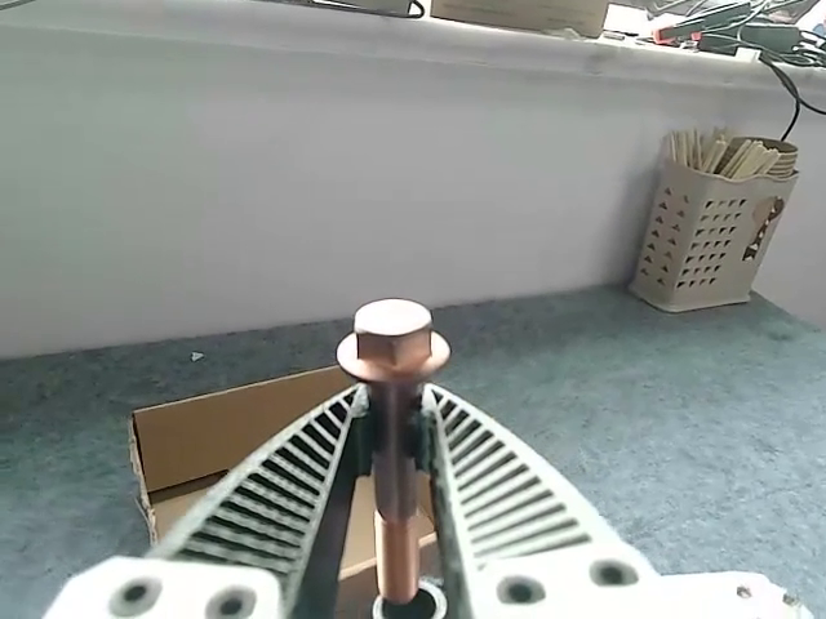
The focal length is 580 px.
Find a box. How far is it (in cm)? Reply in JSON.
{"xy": [187, 441], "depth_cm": 35.1}
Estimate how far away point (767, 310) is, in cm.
68.2
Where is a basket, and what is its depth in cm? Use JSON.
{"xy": [713, 225], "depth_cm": 58.9}
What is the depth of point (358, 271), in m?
0.540
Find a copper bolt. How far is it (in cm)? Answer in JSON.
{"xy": [391, 351], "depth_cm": 11.5}
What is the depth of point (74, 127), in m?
0.396
